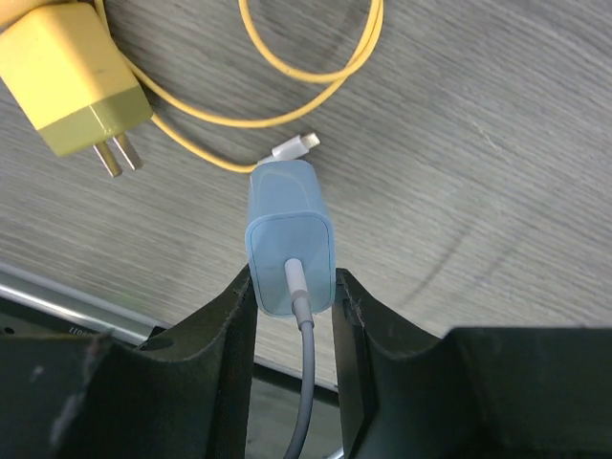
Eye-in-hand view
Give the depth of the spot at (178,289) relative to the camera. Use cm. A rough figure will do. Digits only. 22
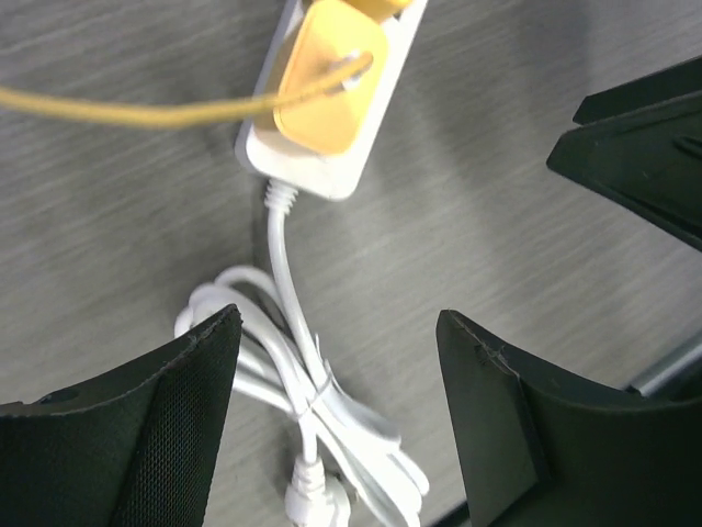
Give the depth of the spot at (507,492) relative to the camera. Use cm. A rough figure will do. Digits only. 9
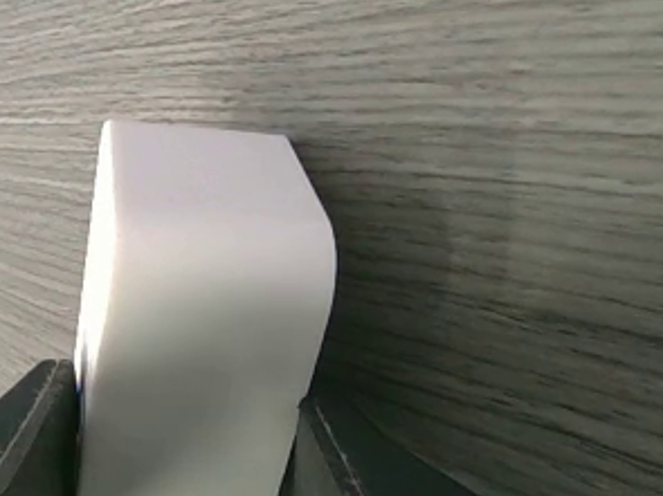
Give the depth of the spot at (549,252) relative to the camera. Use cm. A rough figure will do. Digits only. 12
